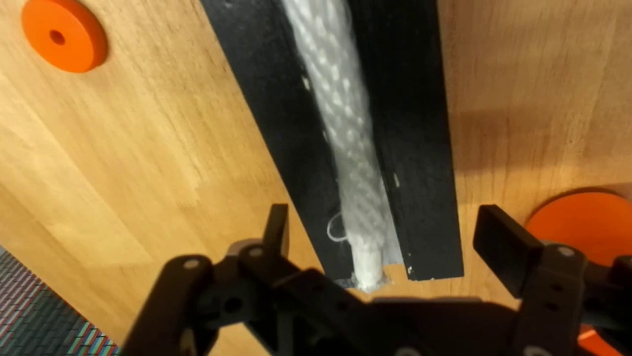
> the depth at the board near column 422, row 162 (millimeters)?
Around 135 millimeters
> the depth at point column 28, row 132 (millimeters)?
Around 234 millimeters
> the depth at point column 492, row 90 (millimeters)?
Around 174 millimeters
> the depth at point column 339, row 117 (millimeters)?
Around 123 millimeters
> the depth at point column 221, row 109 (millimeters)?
Around 202 millimeters
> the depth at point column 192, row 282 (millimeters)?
Around 99 millimeters
